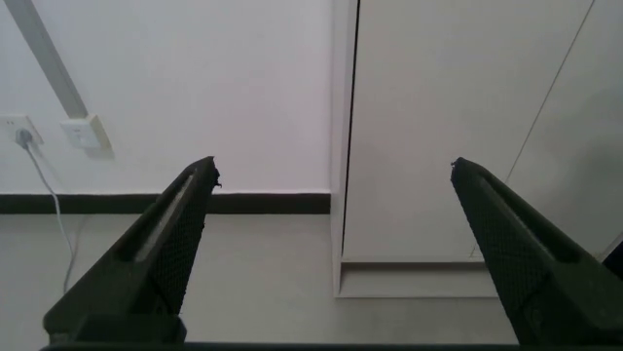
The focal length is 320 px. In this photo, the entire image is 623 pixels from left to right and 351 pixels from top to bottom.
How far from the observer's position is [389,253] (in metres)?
0.482

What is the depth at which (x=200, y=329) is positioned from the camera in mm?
530

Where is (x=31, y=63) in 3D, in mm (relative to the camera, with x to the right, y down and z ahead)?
(-465, -194, 524)

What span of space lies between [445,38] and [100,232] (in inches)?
29.08

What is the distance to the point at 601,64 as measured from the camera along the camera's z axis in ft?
0.985

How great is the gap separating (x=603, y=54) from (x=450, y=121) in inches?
5.82

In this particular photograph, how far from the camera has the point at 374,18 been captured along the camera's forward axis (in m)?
0.275

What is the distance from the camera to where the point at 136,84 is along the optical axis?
21.40 inches

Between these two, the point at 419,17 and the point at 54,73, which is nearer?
the point at 419,17

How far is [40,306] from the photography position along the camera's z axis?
1.849ft

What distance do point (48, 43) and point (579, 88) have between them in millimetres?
731

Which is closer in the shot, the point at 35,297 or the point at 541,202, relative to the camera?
the point at 541,202

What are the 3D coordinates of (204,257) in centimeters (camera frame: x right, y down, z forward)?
(-20.7, 15.7, 62.9)

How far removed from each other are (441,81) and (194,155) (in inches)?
18.92

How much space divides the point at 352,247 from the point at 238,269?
257 millimetres

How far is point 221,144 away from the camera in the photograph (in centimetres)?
61.2

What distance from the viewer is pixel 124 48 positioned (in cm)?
51.0

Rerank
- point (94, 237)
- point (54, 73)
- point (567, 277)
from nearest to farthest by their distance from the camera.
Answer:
point (567, 277) → point (54, 73) → point (94, 237)

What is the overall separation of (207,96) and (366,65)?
347 mm

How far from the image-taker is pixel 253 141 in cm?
60.9

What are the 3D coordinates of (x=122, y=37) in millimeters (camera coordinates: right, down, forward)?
(-299, -228, 501)

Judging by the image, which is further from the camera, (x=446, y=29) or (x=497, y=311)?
(x=497, y=311)

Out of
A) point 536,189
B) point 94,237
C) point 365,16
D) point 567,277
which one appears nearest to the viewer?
point 567,277
